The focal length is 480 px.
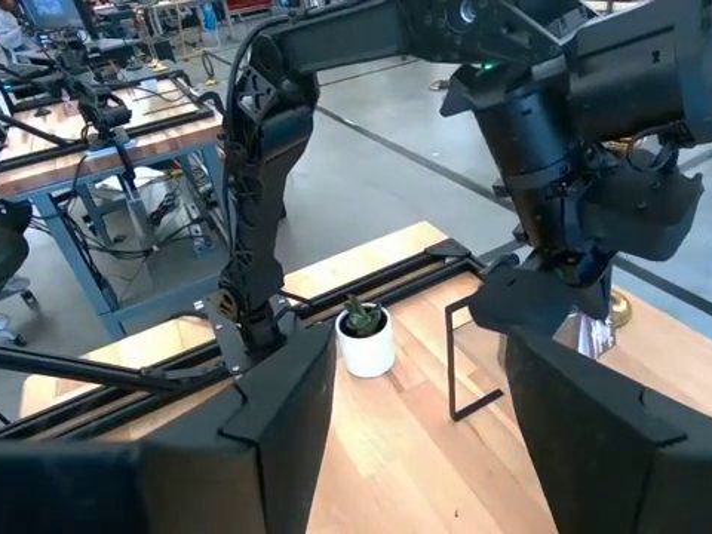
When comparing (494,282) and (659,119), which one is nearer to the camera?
(659,119)

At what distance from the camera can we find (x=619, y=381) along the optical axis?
7.3cm

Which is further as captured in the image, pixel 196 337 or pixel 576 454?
pixel 196 337

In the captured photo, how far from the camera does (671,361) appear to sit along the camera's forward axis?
1.417 ft

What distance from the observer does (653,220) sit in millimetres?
272

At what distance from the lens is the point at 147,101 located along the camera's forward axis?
2007mm

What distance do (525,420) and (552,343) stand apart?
0.02m

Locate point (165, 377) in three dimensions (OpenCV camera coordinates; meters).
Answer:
(-0.260, 0.151, 0.673)

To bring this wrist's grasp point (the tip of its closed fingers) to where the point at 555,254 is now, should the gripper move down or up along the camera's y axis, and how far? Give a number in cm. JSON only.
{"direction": "up", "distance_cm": 2.6}

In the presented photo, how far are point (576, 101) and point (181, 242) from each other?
7.872 feet

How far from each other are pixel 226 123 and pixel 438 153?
122.78 inches

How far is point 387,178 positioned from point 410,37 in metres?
2.93

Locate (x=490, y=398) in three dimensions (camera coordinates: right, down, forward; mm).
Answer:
(173, 168, 607)

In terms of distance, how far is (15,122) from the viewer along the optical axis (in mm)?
1868

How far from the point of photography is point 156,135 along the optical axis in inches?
69.84

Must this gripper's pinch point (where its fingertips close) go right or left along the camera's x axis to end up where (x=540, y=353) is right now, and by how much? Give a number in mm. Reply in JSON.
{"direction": "right", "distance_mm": 18}

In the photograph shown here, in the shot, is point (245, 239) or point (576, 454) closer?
point (576, 454)

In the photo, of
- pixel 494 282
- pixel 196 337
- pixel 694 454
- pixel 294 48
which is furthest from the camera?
pixel 196 337

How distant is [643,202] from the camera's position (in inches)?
10.99

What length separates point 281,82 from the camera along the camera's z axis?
0.40 metres

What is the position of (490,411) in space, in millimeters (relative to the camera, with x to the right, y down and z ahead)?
(168, 180, 592)

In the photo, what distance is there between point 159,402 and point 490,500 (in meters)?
0.46

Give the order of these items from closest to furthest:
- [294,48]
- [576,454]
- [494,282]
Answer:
[576,454], [494,282], [294,48]

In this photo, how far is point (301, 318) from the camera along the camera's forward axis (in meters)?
0.78

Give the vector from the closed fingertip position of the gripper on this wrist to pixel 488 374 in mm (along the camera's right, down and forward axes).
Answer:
(160, 124, 518)

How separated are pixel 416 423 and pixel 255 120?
40.0cm

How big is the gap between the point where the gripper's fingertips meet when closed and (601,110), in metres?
0.21
